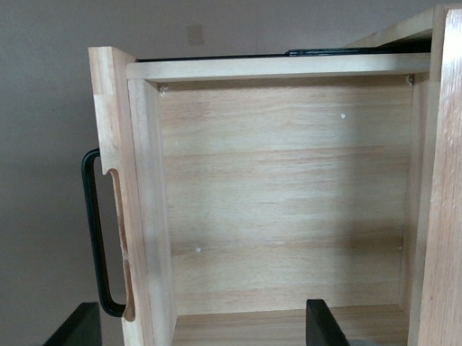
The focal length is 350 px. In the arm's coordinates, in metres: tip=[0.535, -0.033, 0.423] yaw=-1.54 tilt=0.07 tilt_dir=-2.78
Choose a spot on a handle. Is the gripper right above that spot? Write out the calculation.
Handle: pixel (113, 308)
Going straight down, the gripper lands at: (209, 181)
Gap right in the picture ≈ -0.095 m
Gap up in the picture ≈ -0.111 m
Picture right, in the arm's axes = (cos(yaw), sin(yaw)) = (cos(-1.54), sin(-1.54)) = (0.031, -1.000)
Picture up, in the arm's axes = (-sin(yaw), cos(yaw)) = (1.000, 0.031)
Move = gap right × picture right + gap up × picture up = -0.095 × (0.031, -1.000) + (-0.111) × (1.000, 0.031) = (-0.114, 0.092) m
New position = tip + move = (0.535, -0.033) + (-0.114, 0.092) = (0.421, 0.059) m
Length of the move = √((-0.114)² + 0.092²) = 0.146 m
Lined up (within 0.02 m)? 0.146 ≥ 0.02, so no
